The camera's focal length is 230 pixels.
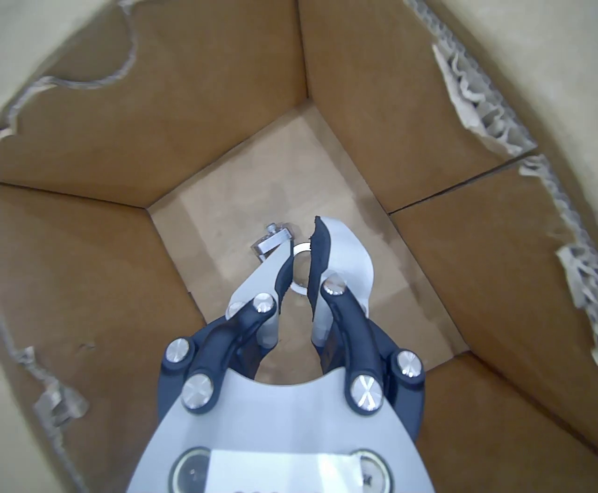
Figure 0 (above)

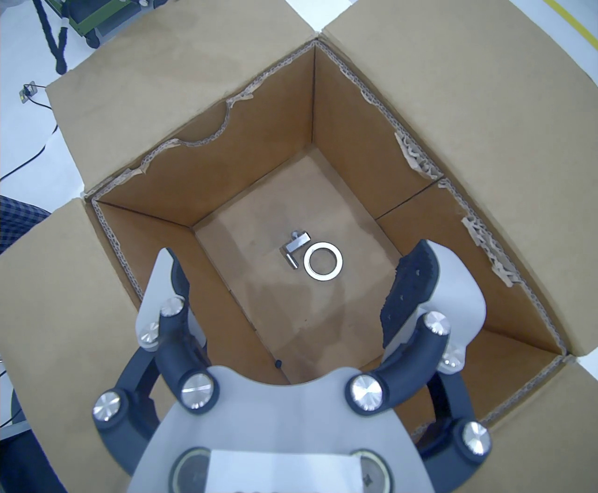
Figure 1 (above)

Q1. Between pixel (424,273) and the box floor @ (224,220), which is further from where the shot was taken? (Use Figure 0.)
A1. The box floor @ (224,220).

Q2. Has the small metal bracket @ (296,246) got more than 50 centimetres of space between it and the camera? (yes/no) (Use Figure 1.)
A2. No.

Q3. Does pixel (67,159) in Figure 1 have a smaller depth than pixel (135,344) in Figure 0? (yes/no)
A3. No.

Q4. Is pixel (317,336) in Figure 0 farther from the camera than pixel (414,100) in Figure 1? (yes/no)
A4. No.

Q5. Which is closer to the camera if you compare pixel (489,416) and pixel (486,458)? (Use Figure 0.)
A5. Pixel (486,458).

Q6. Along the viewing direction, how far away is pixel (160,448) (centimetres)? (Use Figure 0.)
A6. About 5 centimetres.

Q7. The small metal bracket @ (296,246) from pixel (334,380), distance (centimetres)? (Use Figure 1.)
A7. About 23 centimetres.

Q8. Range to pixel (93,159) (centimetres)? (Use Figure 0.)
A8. About 15 centimetres.

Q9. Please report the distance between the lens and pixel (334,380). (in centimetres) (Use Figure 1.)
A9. About 6 centimetres.

